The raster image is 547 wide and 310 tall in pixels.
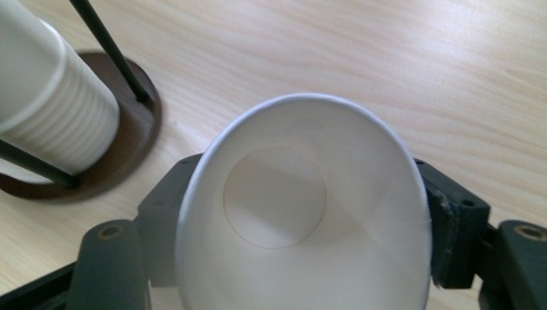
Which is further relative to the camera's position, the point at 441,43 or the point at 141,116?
the point at 441,43

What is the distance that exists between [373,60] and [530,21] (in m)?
0.134

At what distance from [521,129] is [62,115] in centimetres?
26.7

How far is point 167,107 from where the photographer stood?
0.614 feet

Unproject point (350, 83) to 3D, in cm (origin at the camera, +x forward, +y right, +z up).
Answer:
(19.5, 5.4, 5.0)

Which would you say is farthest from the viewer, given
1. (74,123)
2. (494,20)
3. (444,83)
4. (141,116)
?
(494,20)

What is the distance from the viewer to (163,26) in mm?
213

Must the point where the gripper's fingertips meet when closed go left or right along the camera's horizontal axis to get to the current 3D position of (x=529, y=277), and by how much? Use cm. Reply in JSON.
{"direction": "right", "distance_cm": 3.8}

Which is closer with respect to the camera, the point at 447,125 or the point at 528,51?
the point at 447,125

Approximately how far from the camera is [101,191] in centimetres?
16.6

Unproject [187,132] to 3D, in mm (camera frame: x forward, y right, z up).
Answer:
(181, -55, 14)

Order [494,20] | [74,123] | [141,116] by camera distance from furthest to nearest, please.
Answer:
[494,20] > [141,116] > [74,123]

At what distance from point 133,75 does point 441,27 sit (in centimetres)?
22.4

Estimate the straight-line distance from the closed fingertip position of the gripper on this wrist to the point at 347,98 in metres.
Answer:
0.100

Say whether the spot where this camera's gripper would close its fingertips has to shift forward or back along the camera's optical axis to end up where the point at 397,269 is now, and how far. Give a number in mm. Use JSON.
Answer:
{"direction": "back", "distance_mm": 29}

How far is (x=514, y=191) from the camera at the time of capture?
0.167 m

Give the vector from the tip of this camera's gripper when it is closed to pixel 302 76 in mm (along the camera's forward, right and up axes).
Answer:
(85, 12, 61)

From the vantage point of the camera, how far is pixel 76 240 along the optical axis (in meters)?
0.156

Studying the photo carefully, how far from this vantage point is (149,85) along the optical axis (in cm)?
18.0

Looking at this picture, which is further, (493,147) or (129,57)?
(129,57)

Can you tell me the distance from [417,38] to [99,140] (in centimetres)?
22.8

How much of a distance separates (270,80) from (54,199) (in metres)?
0.147

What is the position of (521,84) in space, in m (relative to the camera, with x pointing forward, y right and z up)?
(0.196, 0.175, 0.049)

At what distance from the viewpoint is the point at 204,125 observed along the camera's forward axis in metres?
0.183

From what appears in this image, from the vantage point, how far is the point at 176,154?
0.175 meters

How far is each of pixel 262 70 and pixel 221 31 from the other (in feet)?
0.157

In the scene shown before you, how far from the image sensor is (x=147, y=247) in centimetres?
6.6
